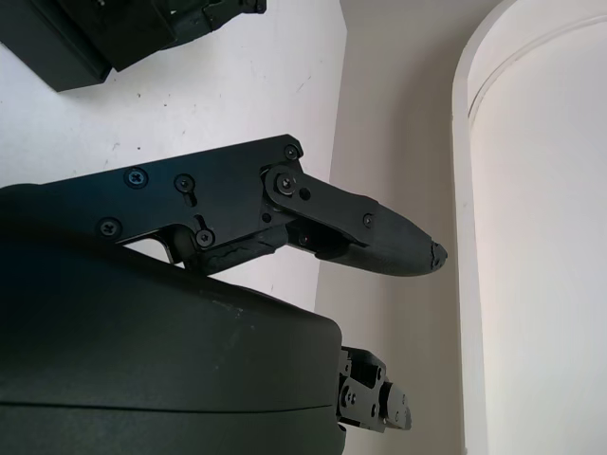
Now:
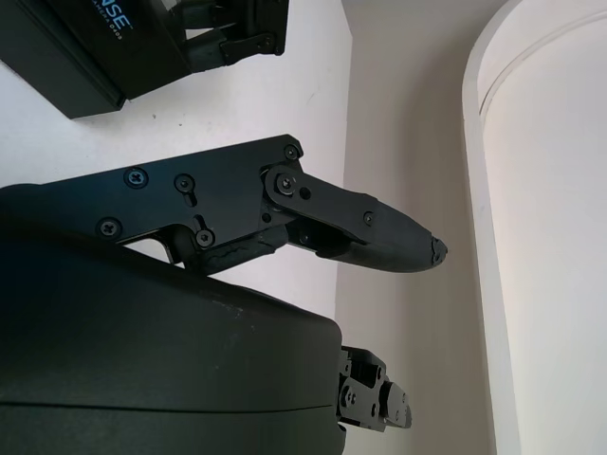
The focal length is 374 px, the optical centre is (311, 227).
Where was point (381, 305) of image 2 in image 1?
[364, 296]
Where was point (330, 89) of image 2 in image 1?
[321, 81]
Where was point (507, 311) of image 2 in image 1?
[486, 306]
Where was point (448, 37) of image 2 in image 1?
[442, 35]
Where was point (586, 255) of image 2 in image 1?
[564, 254]
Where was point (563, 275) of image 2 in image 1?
[541, 273]
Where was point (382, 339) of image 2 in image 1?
[363, 329]
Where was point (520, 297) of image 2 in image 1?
[498, 292]
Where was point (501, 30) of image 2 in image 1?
[493, 31]
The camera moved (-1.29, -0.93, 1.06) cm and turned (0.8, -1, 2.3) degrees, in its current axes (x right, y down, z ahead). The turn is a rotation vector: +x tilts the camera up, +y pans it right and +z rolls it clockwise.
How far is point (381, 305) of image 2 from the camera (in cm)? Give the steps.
Same point in image 1: (364, 296)
Lens distortion: small
Corrected for the turn = (364, 296) rotated by (-0.8, 1, -2.3) degrees = (374, 299)
Disparity in x = 374 − 381 = -7 px, too small to triangulate
Depth ≈ 74.1 cm
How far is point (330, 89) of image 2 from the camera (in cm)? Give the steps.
Same point in image 1: (321, 81)
Lens distortion: small
Corrected for the turn = (321, 81) rotated by (-0.8, 1, -2.3) degrees = (322, 87)
Disparity in x = 322 − 330 = -8 px, too small to triangulate
Depth ≈ 63.3 cm
